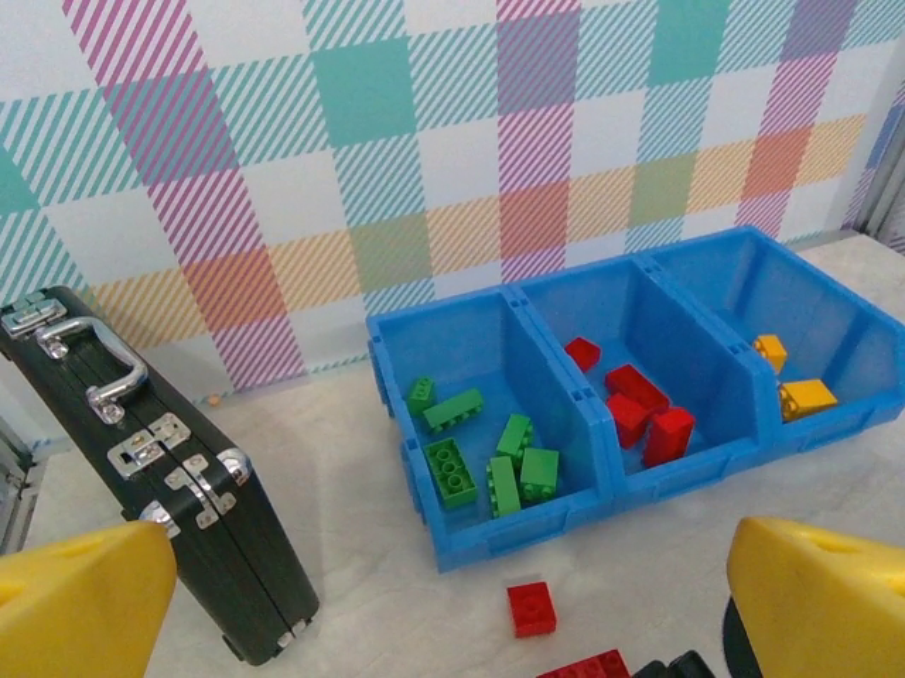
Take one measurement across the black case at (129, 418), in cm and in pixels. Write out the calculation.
Actual size ≈ 33.8 cm
Opposite edges: (29, 295), (300, 628)
Size in pixels = √((300 − 29)² + (628 − 295)²) = 429 px
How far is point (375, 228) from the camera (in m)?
0.606
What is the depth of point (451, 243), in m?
0.648
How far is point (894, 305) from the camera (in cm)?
68.4
